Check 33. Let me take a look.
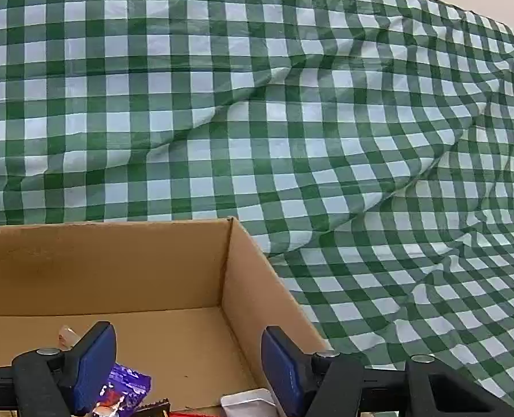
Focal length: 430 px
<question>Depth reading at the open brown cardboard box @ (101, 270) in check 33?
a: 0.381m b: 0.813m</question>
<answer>a</answer>
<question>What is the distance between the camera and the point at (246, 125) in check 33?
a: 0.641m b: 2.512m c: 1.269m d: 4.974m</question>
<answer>a</answer>
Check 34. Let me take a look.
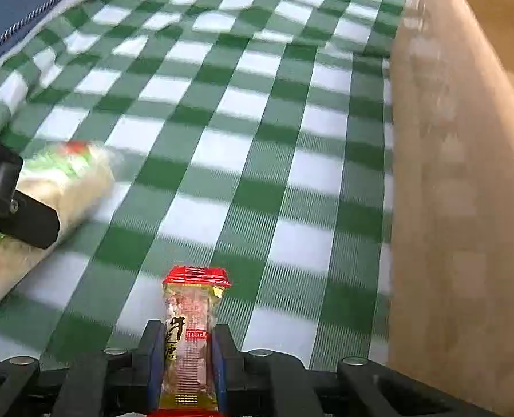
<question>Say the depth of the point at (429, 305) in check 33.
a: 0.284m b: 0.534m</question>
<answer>b</answer>
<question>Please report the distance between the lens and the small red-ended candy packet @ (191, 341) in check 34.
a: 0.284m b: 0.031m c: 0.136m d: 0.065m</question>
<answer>c</answer>
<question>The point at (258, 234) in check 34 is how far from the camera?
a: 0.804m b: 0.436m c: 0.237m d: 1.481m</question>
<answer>c</answer>
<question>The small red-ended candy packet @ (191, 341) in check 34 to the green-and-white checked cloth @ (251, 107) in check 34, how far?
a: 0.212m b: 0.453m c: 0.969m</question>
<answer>a</answer>
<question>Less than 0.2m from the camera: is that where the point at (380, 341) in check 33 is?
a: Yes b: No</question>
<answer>b</answer>
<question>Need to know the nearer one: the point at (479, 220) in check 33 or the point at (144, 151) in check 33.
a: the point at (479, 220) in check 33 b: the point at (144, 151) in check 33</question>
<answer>b</answer>
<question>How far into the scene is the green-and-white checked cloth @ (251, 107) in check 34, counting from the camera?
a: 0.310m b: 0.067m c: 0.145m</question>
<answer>a</answer>
